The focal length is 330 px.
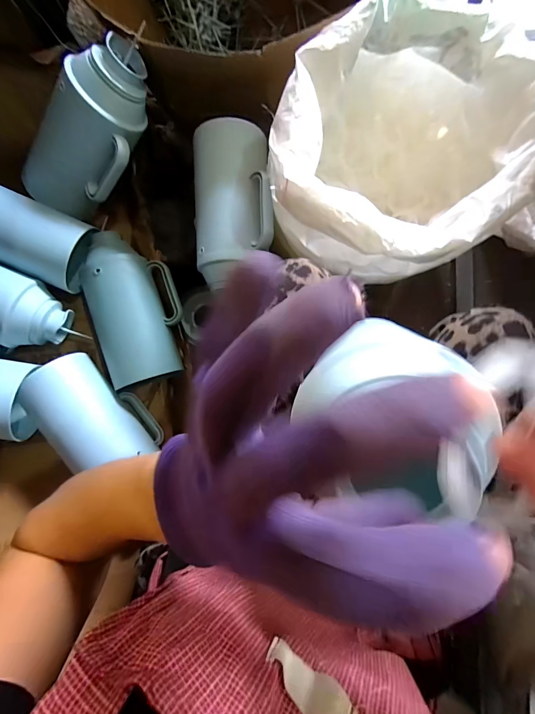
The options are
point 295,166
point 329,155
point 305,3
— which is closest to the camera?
point 295,166

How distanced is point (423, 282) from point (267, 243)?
43.3 centimetres

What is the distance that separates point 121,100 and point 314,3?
2.236 ft

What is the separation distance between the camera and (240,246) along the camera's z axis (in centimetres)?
63.1

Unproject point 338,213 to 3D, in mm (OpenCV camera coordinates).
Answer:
(99, -200, 463)

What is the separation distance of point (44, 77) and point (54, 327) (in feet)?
1.845

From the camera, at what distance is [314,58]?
460 millimetres

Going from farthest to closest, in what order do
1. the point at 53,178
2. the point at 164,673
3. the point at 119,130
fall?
the point at 53,178, the point at 119,130, the point at 164,673

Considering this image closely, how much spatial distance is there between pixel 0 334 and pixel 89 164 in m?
0.374

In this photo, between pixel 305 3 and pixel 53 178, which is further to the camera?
pixel 305 3

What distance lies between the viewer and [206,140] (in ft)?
2.085

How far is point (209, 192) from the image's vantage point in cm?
64.0

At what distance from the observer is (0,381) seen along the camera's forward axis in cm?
65.0

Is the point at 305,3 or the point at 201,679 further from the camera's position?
the point at 305,3

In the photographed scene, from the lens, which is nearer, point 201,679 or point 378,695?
point 201,679

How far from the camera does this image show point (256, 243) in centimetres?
62.4

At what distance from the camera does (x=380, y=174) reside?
1.826 ft

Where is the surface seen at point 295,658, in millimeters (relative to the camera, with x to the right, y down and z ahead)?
(18, 196, 214)

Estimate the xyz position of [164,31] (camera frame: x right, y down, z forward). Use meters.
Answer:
(-0.277, -0.879, 0.892)

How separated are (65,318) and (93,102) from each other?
398mm

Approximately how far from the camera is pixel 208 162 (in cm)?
63.8

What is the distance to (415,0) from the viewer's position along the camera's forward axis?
0.433 metres

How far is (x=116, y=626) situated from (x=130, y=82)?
0.760 meters
